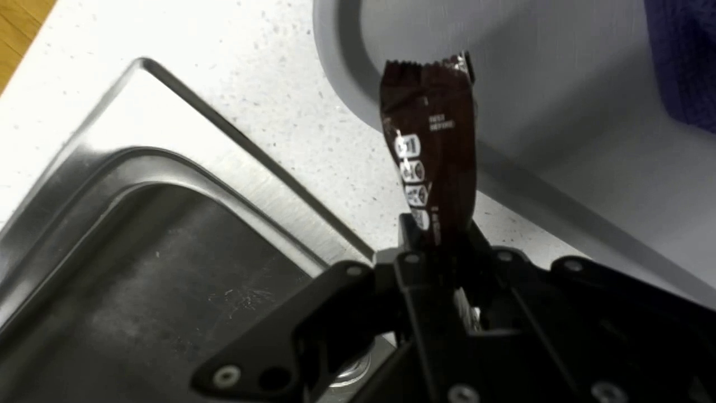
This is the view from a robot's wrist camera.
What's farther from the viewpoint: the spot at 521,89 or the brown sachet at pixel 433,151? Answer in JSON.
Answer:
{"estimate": "spot at 521,89"}
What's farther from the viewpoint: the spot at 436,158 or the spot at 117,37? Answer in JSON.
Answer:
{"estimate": "spot at 117,37"}
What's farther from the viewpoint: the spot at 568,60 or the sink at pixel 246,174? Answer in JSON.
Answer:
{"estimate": "sink at pixel 246,174"}
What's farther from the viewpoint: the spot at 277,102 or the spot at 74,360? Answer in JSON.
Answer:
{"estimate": "spot at 74,360"}
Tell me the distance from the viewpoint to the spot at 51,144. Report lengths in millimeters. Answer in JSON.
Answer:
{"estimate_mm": 242}
